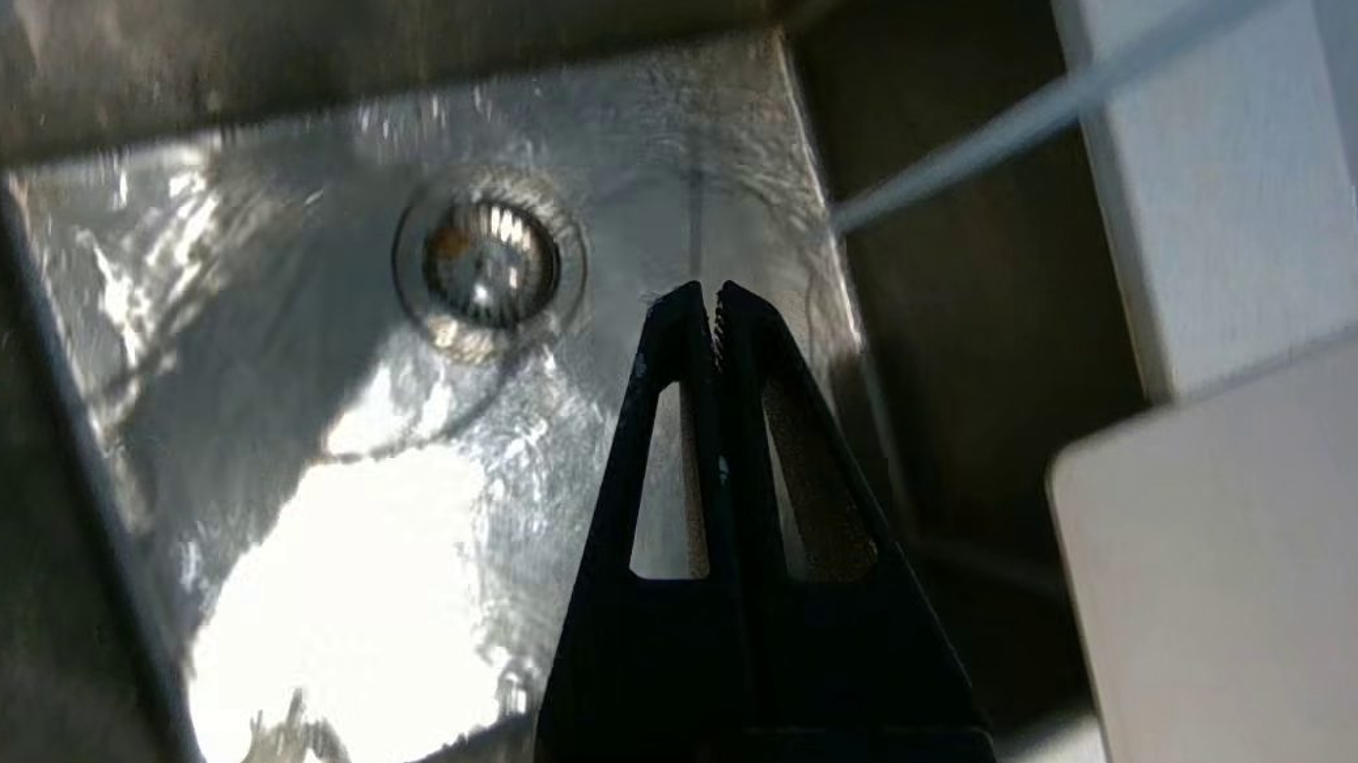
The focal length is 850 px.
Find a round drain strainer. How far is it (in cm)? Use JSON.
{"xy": [488, 249], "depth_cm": 52.2}
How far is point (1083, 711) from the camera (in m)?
0.406
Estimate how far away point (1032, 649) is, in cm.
44.3
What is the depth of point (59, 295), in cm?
43.4
